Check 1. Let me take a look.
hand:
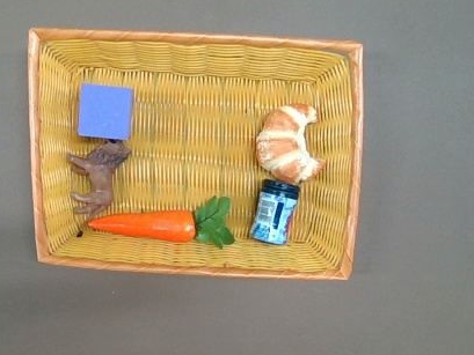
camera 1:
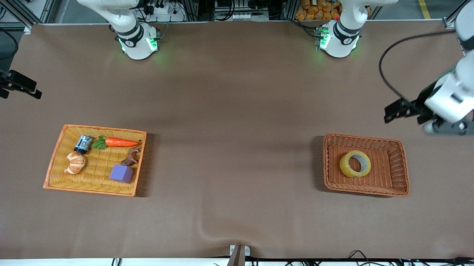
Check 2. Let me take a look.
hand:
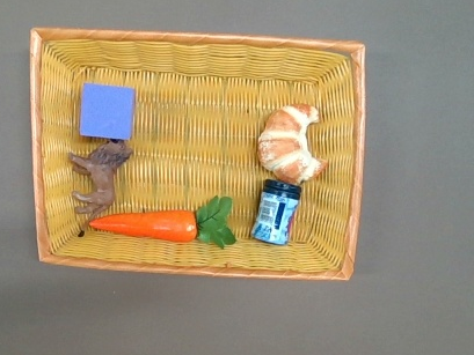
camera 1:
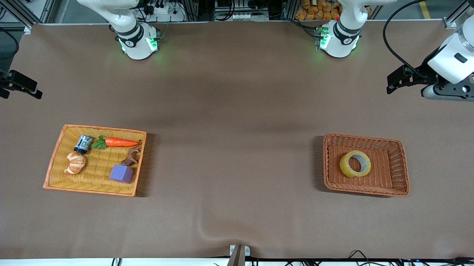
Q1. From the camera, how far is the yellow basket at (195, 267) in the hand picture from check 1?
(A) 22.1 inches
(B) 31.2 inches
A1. A

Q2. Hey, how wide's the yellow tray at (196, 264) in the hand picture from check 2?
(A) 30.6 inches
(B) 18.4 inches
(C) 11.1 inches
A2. C

